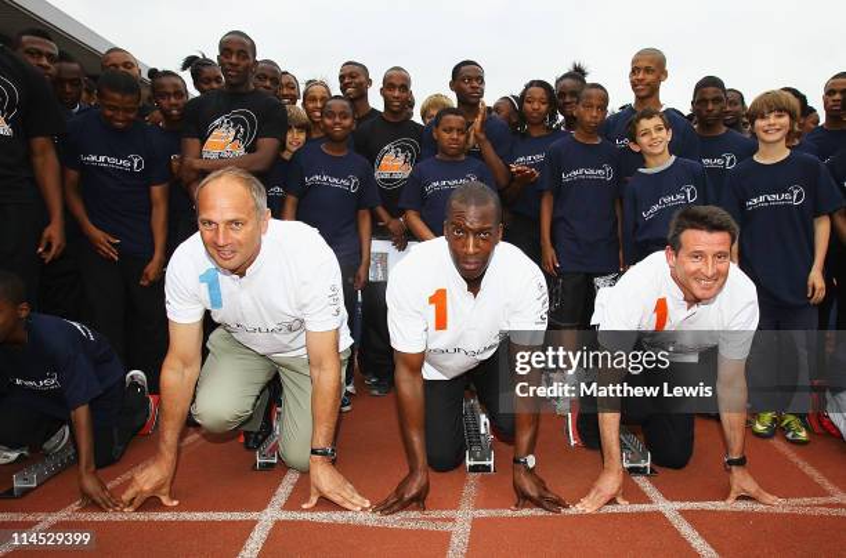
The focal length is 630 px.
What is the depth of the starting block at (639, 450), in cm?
344.7
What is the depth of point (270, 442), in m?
3.594
